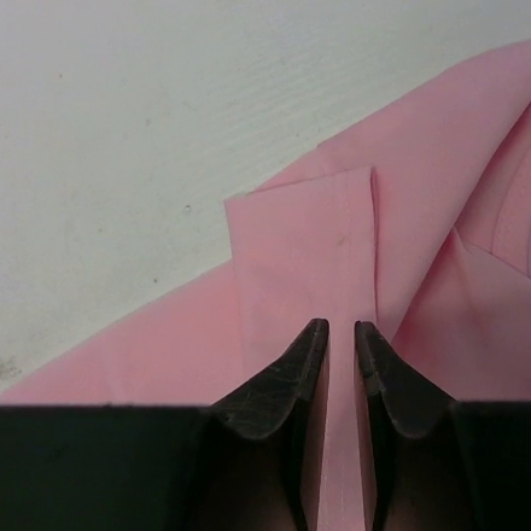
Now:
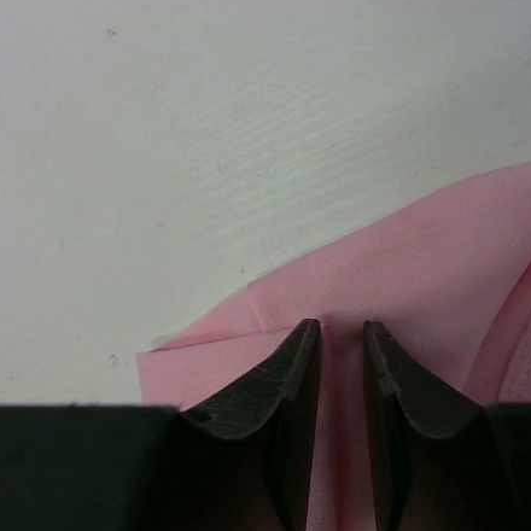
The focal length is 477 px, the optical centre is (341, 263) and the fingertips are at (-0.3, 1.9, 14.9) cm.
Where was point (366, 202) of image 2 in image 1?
[394, 80]
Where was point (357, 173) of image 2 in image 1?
[389, 60]
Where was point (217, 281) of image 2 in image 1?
[276, 144]
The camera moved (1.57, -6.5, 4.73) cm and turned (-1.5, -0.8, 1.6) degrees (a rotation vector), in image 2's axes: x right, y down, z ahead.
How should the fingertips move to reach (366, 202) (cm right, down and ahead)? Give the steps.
Same point in image 1: (394, 80)
Lens distortion: small
With the camera's turn undone = (394, 80) rotated by (1.5, 0.8, -1.6) degrees = (396, 64)
Parallax in y = 64 - 202 = -138 px
Pixels from centre = 64 - 263 = -199 px
Depth = (focal length * move down - pixels from centre * move ahead) / parallax = (477 * (-6.5) - (-199) * 4.73) / (-138) = (-3100.5 - (-941.27)) / (-138) = -2159.23 / (-138) = 15.6 cm
Right of the camera = (x - centre x) * depth / focal length = (366 - 341) * 15.6 / 477 = 0.8 cm
Down from the camera = (y - centre y) * depth / focal length = (202 - 263) * 15.6 / 477 = -2.0 cm
Offset = (right, down, depth) - fingertips = (0.8, -2.0, 15.6) - (-0.3, 1.9, 14.9) = (1.1, -3.9, 0.7) cm
Is that point where the fingertips would close? no
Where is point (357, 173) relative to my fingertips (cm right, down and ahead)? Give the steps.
Same point in image 1: (389, 60)
Lens distortion: small
With the camera's turn undone = (389, 60) rotated by (1.5, 0.8, -1.6) degrees = (390, 43)
Parallax in y = 43 - 173 = -130 px
Pixels from centre = 43 - 263 = -220 px
Depth = (focal length * move down - pixels from centre * move ahead) / parallax = (477 * (-6.5) - (-220) * 4.73) / (-130) = (-3100.5 - (-1040.6)) / (-130) = -2059.9 / (-130) = 15.8 cm
Right of the camera = (x - centre x) * depth / focal length = (357 - 341) * 15.8 / 477 = 0.5 cm
Down from the camera = (y - centre y) * depth / focal length = (173 - 263) * 15.8 / 477 = -3.0 cm
Offset = (right, down, depth) - fingertips = (0.5, -3.0, 15.8) - (-0.3, 1.9, 14.9) = (0.8, -4.9, 0.9) cm
Is that point where the fingertips would close? no
